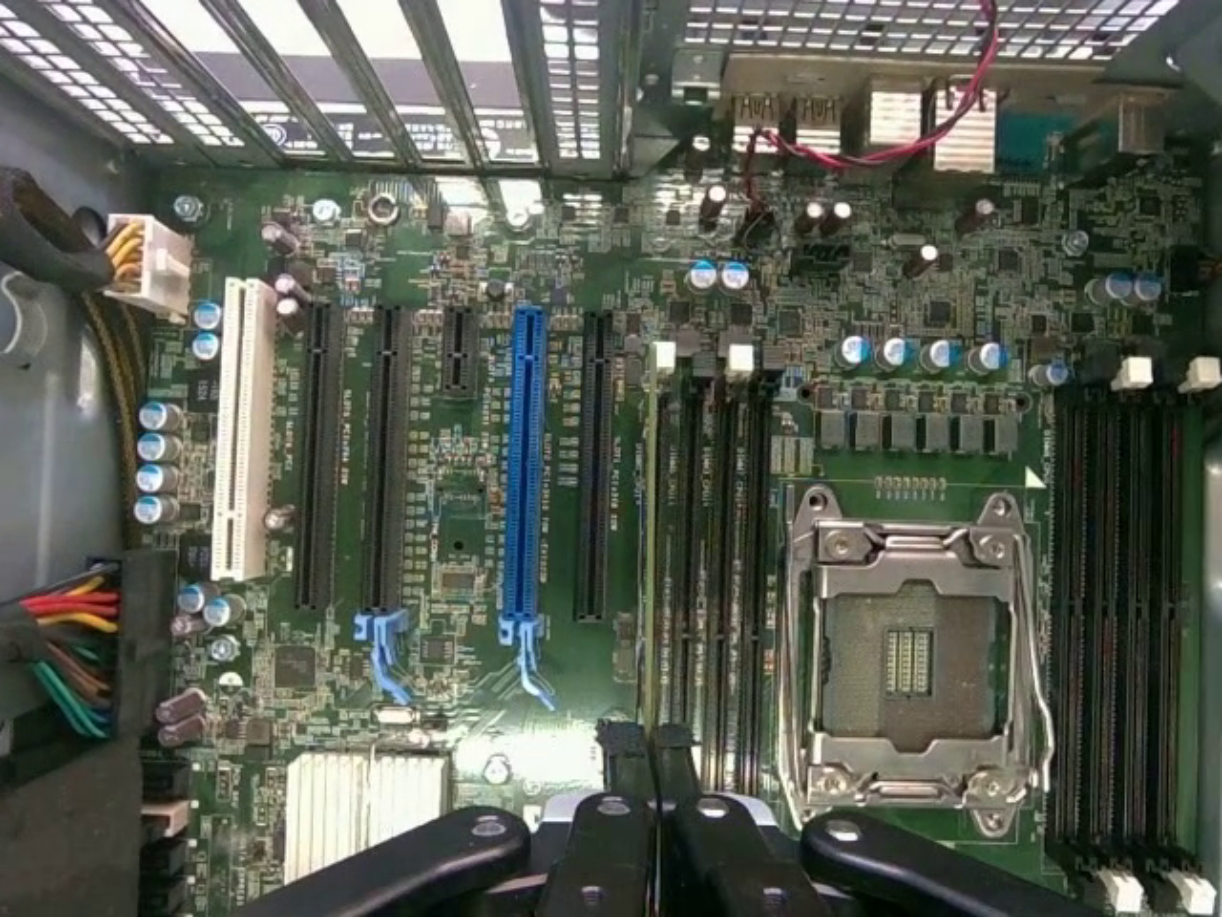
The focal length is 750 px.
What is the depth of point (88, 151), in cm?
20.6
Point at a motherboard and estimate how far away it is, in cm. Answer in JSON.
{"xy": [520, 495], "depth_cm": 21.8}
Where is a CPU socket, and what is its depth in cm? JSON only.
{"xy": [913, 705], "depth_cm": 22.2}
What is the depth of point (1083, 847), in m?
0.220
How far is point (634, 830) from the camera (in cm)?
9.5
